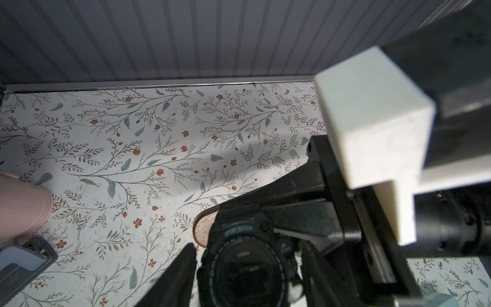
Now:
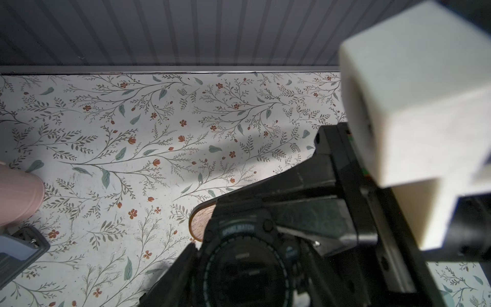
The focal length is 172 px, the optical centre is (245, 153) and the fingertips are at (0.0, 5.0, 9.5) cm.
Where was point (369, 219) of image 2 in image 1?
[354, 219]
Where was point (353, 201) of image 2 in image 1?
[340, 203]
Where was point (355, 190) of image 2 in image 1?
[341, 193]
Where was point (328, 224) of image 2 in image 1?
[318, 224]
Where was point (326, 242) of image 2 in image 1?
[317, 241]
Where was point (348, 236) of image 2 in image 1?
[335, 234]
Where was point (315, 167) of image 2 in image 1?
[306, 173]
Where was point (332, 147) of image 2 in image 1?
[321, 155]
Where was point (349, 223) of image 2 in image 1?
[336, 223]
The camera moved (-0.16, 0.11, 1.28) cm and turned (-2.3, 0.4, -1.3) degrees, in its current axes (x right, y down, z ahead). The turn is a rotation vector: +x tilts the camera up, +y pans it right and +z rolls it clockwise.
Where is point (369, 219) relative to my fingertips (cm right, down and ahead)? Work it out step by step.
Match in image 1: (354, 219)
Lens distortion: small
Without the rotation = (354, 219) rotated by (2.3, -0.4, 1.3) degrees = (349, 213)
Disparity in x = 349 - 369 = -20 px
Pixels from centre = 349 - 245 = 104 px
Depth = (focal length * move right - pixels from centre * move ahead) / disparity = (172 * (-0.16) - 104 * 1.28) / (-20) = (-27.52 - 133.12) / (-20) = -160.64 / (-20) = 8.0 cm
Right of the camera ≈ 5.8 cm
Down from the camera ≈ 2.9 cm
Offset = (right, down, depth) - fingertips = (5.8, 2.9, 8.0) - (0.0, 5.0, 9.5) = (5.8, -2.1, -1.5) cm
Is that point where the fingertips would close? no
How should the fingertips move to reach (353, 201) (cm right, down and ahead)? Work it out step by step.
Match in image 1: (340, 203)
Lens distortion: small
Without the rotation = (340, 203) rotated by (2.3, -0.4, 1.3) degrees = (336, 198)
Disparity in x = 336 - 353 = -17 px
Pixels from centre = 336 - 245 = 91 px
Depth = (focal length * move right - pixels from centre * move ahead) / disparity = (172 * (-0.16) - 91 * 1.28) / (-17) = (-27.52 - 116.48) / (-17) = -144 / (-17) = 8.5 cm
Right of the camera ≈ 5.3 cm
Down from the camera ≈ 2.2 cm
Offset = (right, down, depth) - fingertips = (5.3, 2.2, 8.5) - (0.0, 5.0, 9.5) = (5.3, -2.8, -1.0) cm
Is that point where the fingertips would close? no
